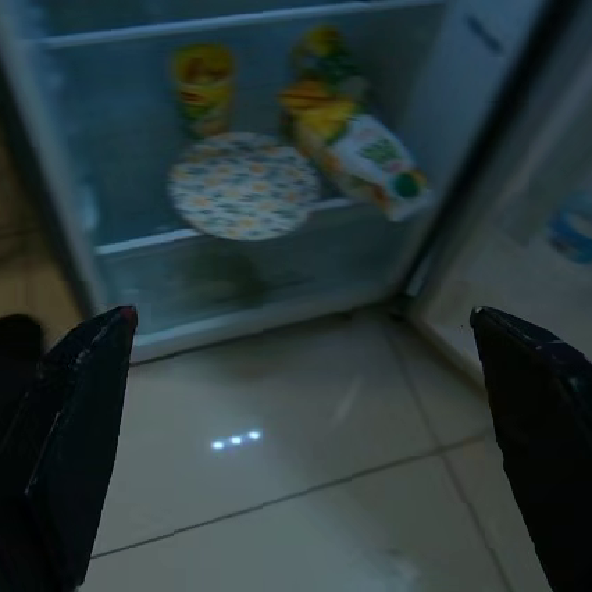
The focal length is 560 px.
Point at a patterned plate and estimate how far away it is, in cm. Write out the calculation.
Location: (239, 185)
Opposite edges: (168, 186), (318, 186)
Size in pixels = 318 - 168 = 150 px
Actual size ≈ 15.3 cm
Distance from the camera = focal length × actual size / size in pixels = 560 × 15.3 / 150 = 57.1 cm
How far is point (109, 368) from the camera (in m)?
0.091
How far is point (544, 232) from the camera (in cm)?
45.5
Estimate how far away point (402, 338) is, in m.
0.790
